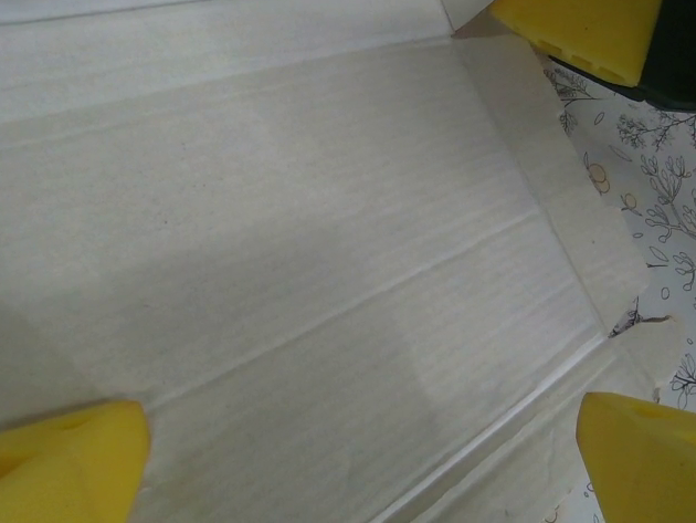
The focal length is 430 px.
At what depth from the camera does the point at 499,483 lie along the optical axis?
127 millimetres

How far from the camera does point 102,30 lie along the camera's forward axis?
0.12 metres

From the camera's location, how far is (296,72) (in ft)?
0.46

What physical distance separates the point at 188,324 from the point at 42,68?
3.01 inches

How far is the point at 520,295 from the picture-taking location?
5.86 inches

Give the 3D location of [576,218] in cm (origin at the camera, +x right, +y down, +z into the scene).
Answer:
(9.1, -1.7, 17.0)

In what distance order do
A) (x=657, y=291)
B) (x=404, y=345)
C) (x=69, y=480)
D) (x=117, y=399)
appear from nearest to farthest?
(x=69, y=480) < (x=117, y=399) < (x=404, y=345) < (x=657, y=291)

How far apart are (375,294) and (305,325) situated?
0.02m

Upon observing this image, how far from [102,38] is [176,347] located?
0.288 ft

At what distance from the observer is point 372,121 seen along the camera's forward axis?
0.476 ft

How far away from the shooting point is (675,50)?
138 mm

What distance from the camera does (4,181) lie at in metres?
0.10

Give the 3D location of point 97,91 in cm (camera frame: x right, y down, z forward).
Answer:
(-6.7, -4.5, 11.4)

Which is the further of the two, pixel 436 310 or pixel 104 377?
pixel 436 310

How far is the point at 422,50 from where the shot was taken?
163 millimetres

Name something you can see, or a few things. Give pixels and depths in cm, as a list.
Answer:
- creased off-white card [303, 238]: 12.5 cm

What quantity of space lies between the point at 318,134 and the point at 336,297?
5.2 centimetres

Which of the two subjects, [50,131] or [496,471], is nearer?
[50,131]
